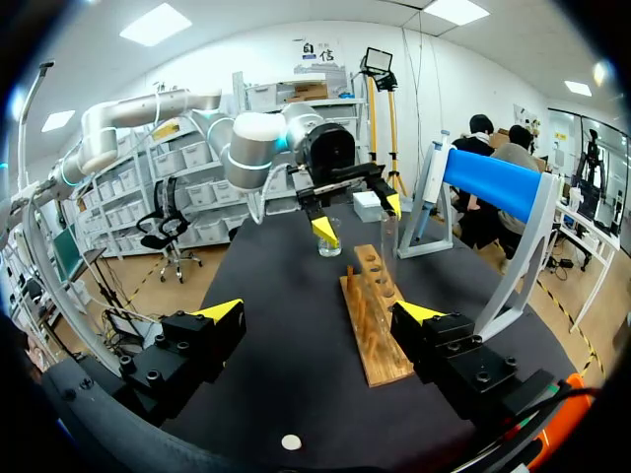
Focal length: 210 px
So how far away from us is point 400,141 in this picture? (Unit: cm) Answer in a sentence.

The depth is 229.5cm.

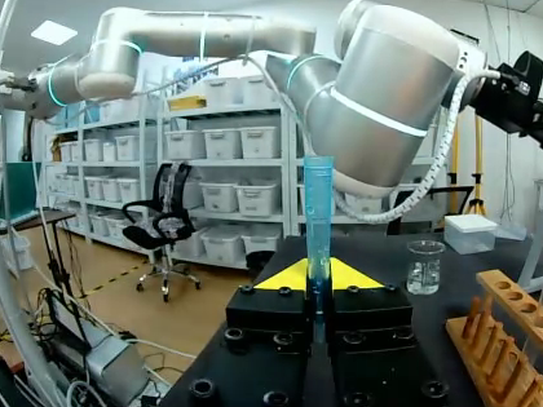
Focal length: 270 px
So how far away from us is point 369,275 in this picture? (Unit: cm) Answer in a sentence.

The depth is 50.7cm.

